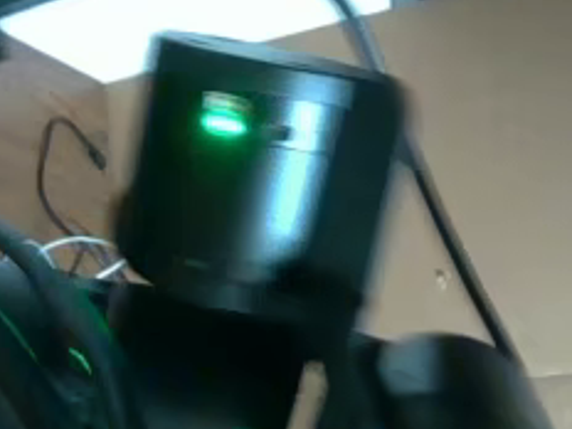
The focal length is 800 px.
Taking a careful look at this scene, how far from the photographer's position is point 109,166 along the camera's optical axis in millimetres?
979

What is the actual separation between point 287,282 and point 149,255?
0.03 meters

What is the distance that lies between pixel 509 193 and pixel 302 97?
2.339 feet

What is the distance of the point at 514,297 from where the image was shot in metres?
0.86

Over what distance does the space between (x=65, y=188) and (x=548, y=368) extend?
1.742 ft

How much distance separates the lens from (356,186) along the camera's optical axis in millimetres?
193

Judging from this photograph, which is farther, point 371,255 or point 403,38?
point 403,38

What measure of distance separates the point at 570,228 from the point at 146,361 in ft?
2.35

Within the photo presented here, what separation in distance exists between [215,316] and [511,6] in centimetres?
74.9

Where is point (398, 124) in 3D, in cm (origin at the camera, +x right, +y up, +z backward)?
(2.5, 2.0, -19.1)

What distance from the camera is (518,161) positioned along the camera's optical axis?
2.841ft

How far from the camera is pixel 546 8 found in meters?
0.87

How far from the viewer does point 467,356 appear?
233 millimetres

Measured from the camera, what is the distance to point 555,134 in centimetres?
85.8

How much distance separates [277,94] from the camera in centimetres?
18.6

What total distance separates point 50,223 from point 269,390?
0.65 metres

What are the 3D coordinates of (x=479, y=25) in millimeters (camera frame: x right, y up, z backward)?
(195, 194, -884)

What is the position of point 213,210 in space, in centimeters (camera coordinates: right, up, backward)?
(-1.8, 0.1, -18.9)

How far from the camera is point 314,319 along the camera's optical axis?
0.656 feet

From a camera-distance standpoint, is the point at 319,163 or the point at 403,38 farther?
the point at 403,38
